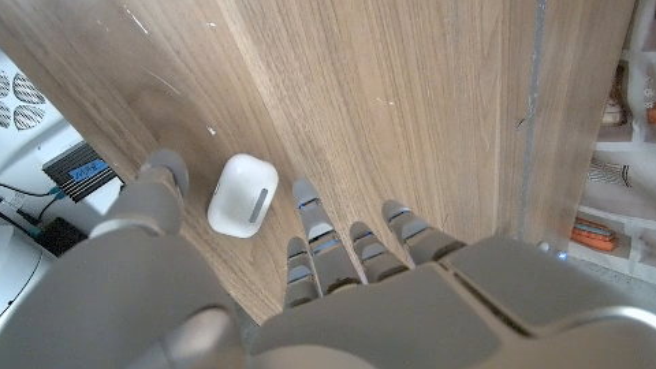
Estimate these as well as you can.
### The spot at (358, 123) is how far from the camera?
approx. 291 millimetres

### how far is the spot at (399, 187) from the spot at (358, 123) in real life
approx. 105 millimetres

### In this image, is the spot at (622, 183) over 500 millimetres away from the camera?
yep

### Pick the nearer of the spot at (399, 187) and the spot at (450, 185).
the spot at (399, 187)

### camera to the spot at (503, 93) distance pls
approx. 423 millimetres

